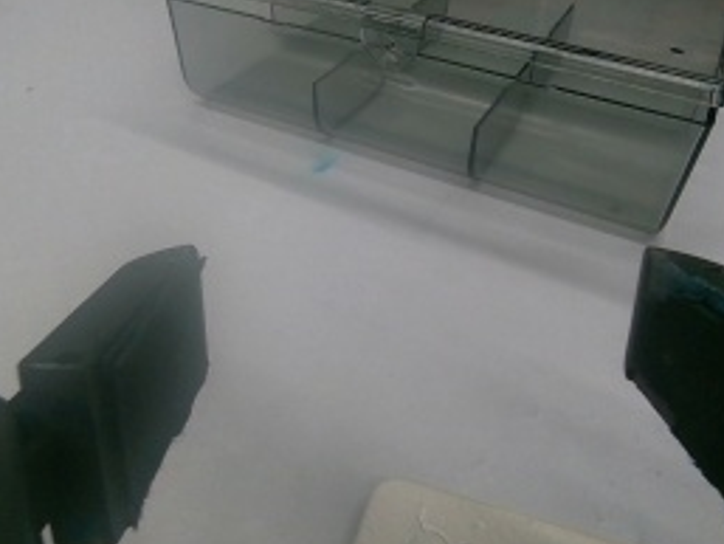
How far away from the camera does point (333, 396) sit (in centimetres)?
14.7

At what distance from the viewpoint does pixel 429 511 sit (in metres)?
0.123

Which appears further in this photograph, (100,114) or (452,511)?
(100,114)

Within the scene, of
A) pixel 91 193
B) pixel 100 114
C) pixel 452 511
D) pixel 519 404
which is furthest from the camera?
pixel 100 114

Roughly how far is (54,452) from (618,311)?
14.7 centimetres

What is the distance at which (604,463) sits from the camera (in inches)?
5.30

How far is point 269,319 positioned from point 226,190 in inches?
2.45

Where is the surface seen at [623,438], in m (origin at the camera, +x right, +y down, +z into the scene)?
(0.060, 0.038, 0.139)

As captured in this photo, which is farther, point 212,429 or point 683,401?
point 212,429

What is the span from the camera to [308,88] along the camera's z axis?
0.723 feet

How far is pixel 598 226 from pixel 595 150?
0.026m

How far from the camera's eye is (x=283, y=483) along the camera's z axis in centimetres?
13.0

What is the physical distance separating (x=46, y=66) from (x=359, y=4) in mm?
161

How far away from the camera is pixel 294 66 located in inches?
8.46

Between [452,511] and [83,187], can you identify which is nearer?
[452,511]

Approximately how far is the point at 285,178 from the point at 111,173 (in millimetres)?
61

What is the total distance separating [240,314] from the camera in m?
0.165

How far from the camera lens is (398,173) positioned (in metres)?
0.216

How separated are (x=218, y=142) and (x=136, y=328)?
0.547 ft

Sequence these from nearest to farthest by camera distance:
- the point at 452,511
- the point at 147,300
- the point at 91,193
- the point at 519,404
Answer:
1. the point at 147,300
2. the point at 452,511
3. the point at 519,404
4. the point at 91,193

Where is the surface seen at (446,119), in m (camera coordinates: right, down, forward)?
(0.028, -0.050, 0.201)

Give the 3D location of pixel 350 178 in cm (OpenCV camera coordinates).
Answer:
(-0.4, -3.2, 21.3)

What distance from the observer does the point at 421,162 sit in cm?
21.8
